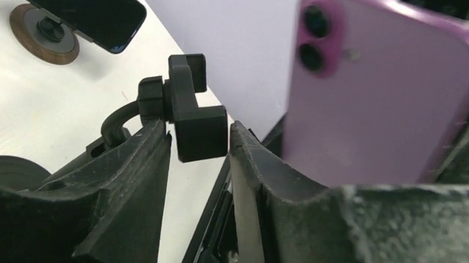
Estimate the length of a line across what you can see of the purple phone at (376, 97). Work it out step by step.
Real size ~ 7.1 cm
Edges: (291, 73), (464, 122)
Apparent size = sqrt((464 - 291)**2 + (122 - 73)**2) = 180 px
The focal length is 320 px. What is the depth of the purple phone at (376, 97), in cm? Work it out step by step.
Depth = focal length * real size / apparent size = 320 * 7.1 / 180 = 12.6 cm
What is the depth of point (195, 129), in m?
0.135
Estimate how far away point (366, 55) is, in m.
0.124
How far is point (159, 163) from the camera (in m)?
0.115
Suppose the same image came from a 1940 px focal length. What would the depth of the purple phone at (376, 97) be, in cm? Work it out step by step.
Depth = focal length * real size / apparent size = 1940 * 7.1 / 180 = 76.5 cm
